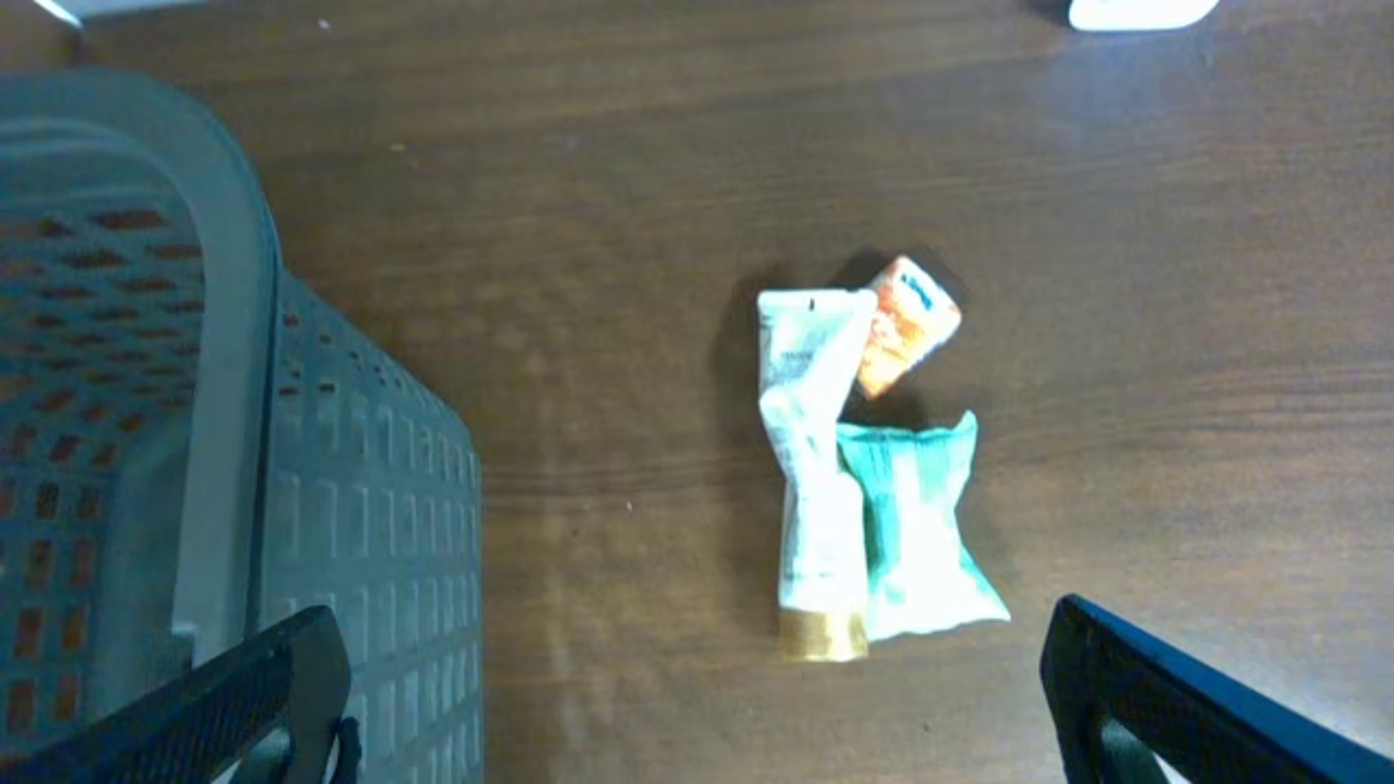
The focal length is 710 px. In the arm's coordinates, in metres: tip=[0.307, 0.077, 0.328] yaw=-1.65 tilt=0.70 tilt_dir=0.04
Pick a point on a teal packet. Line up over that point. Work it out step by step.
Teal packet: pixel (911, 467)
Where the gripper would land: (754, 583)
Error right in the image ≈ 0.087 m
Error up in the image ≈ 0.062 m
Image right, in the arm's axes = (cos(yaw), sin(yaw)) = (cos(-1.65), sin(-1.65)) = (-0.079, -0.997)
Image up, in the arm's axes = (-sin(yaw), cos(yaw)) = (0.997, -0.079)
Move = error right × image right + error up × image up = 0.087 × (-0.079, -0.997) + 0.062 × (0.997, -0.079) = (0.055, -0.092) m
Target = tip + move = (0.307, 0.077) + (0.055, -0.092) = (0.362, -0.015) m
Distance to move = √(0.055² + (-0.092)²) = 0.107 m
Lined up to begin with (within 0.02 m)? 0.107 ≥ 0.02, so no
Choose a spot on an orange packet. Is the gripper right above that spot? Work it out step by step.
Orange packet: pixel (918, 319)
Where the gripper would land: (754, 583)
Error right in the image ≈ 0.099 m
Error up in the image ≈ 0.152 m
Image right, in the arm's axes = (cos(yaw), sin(yaw)) = (cos(-1.65), sin(-1.65)) = (-0.079, -0.997)
Image up, in the arm's axes = (-sin(yaw), cos(yaw)) = (0.997, -0.079)
Move = error right × image right + error up × image up = 0.099 × (-0.079, -0.997) + 0.152 × (0.997, -0.079) = (0.144, -0.111) m
Target = tip + move = (0.307, 0.077) + (0.144, -0.111) = (0.451, -0.034) m
Distance to move = √(0.144² + (-0.111)²) = 0.182 m
Lined up (within 0.02 m)? 0.182 ≥ 0.02, so no
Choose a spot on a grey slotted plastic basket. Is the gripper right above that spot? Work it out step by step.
Grey slotted plastic basket: pixel (240, 469)
Where the gripper would land: (754, 583)
Error right in the image ≈ -0.114 m
Error up in the image ≈ 0.031 m
Image right, in the arm's axes = (cos(yaw), sin(yaw)) = (cos(-1.65), sin(-1.65)) = (-0.079, -0.997)
Image up, in the arm's axes = (-sin(yaw), cos(yaw)) = (0.997, -0.079)
Move = error right × image right + error up × image up = -0.114 × (-0.079, -0.997) + 0.031 × (0.997, -0.079) = (0.040, 0.111) m
Target = tip + move = (0.307, 0.077) + (0.040, 0.111) = (0.347, 0.188) m
Distance to move = √(0.040² + 0.111²) = 0.118 m
Lined up (within 0.02 m)? 0.118 ≥ 0.02, so no
